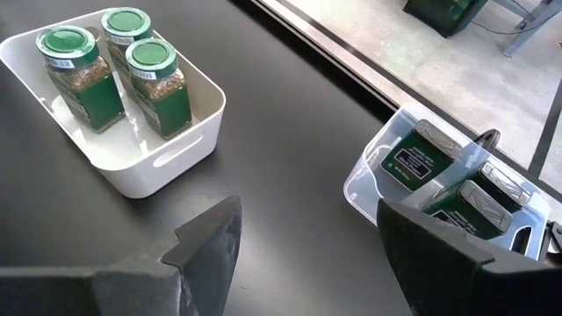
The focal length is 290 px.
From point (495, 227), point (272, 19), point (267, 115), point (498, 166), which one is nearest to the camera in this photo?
point (495, 227)

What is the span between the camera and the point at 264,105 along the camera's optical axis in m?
0.417

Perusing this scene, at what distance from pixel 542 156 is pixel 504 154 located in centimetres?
27.7

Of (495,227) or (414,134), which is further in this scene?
(414,134)

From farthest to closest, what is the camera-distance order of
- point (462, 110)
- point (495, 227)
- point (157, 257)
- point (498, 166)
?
point (462, 110)
point (498, 166)
point (495, 227)
point (157, 257)

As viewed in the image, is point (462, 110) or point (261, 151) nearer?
point (261, 151)

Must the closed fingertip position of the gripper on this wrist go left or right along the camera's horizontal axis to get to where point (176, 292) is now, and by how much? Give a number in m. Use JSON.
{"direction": "left", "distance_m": 0.032}

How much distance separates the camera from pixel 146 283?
0.047m

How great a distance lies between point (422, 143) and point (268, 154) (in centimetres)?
18.6

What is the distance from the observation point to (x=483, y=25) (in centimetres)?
248.0

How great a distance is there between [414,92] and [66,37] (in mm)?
1927

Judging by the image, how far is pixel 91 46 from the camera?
0.260 meters

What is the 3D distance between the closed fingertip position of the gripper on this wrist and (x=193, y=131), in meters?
0.199

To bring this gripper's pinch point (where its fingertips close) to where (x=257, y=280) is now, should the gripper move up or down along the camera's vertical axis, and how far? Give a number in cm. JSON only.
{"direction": "down", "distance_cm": 10.6}

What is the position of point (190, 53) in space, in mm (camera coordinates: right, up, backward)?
(-145, 165, -444)

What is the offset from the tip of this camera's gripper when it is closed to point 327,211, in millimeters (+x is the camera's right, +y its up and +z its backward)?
(44, -46, -238)

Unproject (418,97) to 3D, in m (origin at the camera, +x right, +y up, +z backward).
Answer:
(0.868, 0.395, -1.820)

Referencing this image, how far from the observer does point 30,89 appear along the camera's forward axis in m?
0.279

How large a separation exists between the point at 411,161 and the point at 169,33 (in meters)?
0.413

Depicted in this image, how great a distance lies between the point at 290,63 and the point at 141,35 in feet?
0.825

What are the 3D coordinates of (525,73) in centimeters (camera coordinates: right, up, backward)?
(190.5, 67.7, -221.5)

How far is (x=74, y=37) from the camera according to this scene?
10.23 inches

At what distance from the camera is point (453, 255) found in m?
0.065

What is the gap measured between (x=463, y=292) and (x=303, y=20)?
2.270 metres

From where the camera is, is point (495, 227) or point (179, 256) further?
point (495, 227)

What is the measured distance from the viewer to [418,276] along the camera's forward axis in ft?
0.259

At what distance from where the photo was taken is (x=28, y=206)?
0.283 meters
